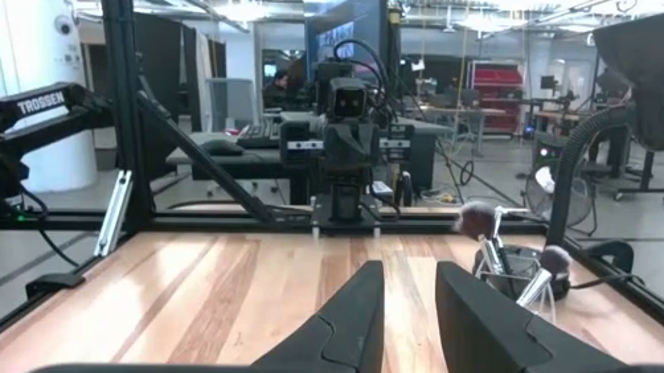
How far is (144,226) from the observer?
30.28 inches

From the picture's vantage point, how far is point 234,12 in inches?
183.12

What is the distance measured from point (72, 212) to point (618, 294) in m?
0.897

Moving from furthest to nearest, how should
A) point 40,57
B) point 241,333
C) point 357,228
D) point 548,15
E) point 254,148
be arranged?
point 548,15 → point 40,57 → point 254,148 → point 357,228 → point 241,333

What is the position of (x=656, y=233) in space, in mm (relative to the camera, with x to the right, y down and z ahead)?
(2606, 374, 3186)

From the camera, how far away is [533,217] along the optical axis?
79.3 centimetres

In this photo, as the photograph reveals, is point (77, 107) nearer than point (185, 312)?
No

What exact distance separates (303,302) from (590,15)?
17.532ft

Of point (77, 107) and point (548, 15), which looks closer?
point (77, 107)

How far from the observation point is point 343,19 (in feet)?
3.790

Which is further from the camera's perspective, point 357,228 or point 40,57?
point 40,57

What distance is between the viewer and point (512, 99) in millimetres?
4516

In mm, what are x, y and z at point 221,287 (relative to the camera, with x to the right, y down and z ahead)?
(-140, 130, 557)

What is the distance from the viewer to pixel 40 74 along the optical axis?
3.791 metres

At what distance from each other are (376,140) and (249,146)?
708 mm

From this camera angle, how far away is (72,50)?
3.843m

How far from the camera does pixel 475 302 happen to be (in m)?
0.077

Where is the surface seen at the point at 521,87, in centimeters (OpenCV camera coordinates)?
(207.3, -107.6, 453.2)

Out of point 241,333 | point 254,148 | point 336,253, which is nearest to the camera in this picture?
point 241,333

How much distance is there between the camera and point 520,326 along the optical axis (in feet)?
0.219

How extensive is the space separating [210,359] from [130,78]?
1.605ft

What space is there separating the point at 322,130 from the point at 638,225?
12.492 feet

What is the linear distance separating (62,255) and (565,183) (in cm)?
70.6
